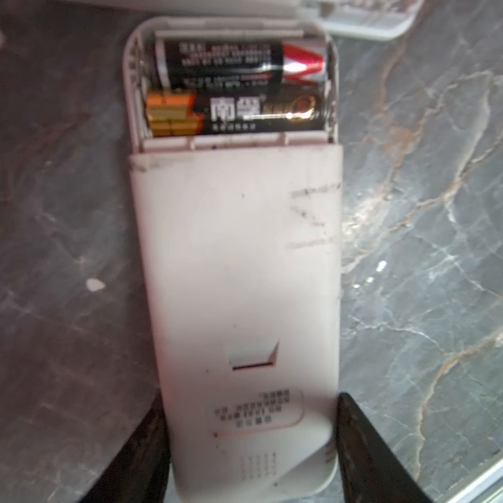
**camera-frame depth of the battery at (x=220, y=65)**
That's 3 inches.

